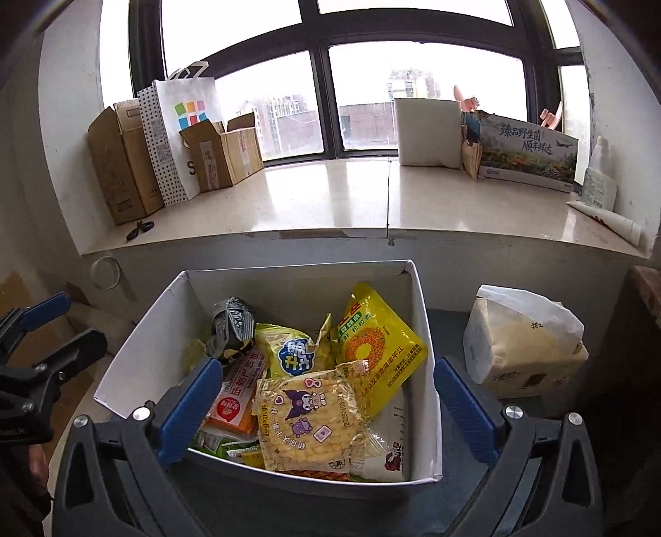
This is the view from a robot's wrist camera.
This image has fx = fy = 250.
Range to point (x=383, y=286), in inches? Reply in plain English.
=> Point (x=383, y=286) is at a depth of 10.5 inches.
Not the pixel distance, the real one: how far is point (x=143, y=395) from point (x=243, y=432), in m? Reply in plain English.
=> The estimated distance from point (x=243, y=432) to point (x=143, y=395) is 0.126 metres.
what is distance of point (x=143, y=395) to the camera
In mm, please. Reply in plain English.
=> The estimated depth of point (x=143, y=395) from the camera is 212 millimetres.
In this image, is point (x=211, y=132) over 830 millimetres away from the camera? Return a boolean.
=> false
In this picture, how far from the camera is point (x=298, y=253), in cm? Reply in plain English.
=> In camera coordinates, point (x=298, y=253) has a depth of 34.4 centimetres.
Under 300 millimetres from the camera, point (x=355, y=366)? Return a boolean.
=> true
